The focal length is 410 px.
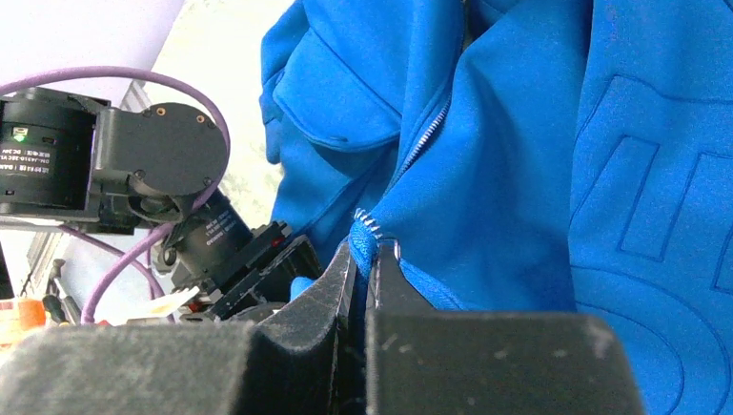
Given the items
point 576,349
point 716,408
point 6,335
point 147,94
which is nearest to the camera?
point 576,349

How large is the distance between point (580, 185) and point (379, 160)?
0.167 metres

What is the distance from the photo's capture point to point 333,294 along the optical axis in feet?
0.311

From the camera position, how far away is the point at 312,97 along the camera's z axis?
361mm

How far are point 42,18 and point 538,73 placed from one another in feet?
2.224

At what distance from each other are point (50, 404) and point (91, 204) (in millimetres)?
292

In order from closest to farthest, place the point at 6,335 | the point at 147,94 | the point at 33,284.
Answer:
the point at 147,94 → the point at 6,335 → the point at 33,284

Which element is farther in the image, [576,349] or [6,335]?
[6,335]

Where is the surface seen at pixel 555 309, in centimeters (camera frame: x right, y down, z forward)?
(11.6, 6.3, 24.8)

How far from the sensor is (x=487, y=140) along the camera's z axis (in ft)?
0.830

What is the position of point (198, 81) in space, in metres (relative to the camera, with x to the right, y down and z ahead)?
(-0.242, -0.182, 0.606)

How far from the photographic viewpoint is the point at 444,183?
0.247 metres

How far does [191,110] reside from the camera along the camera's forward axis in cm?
25.7

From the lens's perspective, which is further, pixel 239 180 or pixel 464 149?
pixel 239 180

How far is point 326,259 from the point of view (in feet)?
1.243

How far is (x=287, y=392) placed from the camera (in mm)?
47

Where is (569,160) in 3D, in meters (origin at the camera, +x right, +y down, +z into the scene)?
(0.118, -0.027, 0.232)

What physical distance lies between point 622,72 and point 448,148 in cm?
10.0

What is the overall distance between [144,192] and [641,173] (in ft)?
0.917

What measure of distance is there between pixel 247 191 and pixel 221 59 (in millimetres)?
205

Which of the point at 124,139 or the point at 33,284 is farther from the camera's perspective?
the point at 33,284

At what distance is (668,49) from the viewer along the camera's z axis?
188 millimetres

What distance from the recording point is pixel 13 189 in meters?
0.259
